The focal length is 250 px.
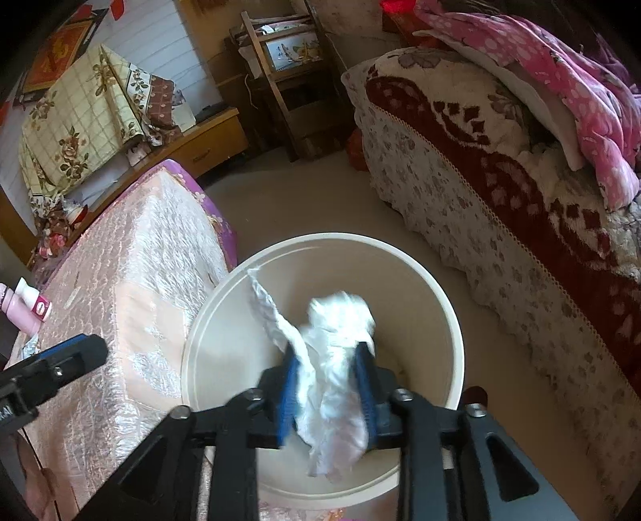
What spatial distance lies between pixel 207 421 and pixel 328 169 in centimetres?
115.1

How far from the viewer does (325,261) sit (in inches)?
10.93

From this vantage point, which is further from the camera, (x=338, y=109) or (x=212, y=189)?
(x=212, y=189)

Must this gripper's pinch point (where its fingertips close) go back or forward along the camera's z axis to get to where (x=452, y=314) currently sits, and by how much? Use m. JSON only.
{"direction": "forward", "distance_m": 0.049}

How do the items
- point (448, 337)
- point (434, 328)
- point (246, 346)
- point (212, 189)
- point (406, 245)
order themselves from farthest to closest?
point (212, 189), point (406, 245), point (246, 346), point (434, 328), point (448, 337)

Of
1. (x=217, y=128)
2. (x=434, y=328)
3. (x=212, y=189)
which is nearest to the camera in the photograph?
(x=434, y=328)

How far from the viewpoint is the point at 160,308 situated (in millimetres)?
223

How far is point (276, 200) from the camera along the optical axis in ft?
3.381

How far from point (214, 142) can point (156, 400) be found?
51.84 inches

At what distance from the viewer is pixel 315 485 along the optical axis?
0.149 metres

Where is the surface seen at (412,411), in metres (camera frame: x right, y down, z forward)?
(0.027, 0.040, 0.066)

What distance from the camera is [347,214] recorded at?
843mm

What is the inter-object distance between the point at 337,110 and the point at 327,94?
0.127 m

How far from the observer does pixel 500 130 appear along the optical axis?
0.777 ft

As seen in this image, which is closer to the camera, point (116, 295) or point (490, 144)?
point (116, 295)

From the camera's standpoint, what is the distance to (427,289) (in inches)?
7.92

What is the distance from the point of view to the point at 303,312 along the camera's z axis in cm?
35.1

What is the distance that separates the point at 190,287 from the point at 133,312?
0.467 ft

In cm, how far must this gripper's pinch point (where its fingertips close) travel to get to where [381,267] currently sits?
13.9

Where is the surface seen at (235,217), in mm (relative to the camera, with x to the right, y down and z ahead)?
(-403, -292, 1039)

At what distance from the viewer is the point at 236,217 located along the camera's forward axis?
1.040m

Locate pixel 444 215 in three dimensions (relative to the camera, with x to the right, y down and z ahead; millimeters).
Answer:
(260, -143, 473)

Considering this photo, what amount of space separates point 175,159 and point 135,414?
1.342 meters

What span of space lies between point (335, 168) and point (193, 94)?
1.060m

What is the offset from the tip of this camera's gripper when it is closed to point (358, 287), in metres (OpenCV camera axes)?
(0.040, -0.031, 0.163)

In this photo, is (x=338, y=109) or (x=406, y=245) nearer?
(x=406, y=245)

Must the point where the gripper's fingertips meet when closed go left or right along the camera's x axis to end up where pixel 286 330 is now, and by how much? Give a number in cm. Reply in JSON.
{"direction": "left", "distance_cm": 1.9}
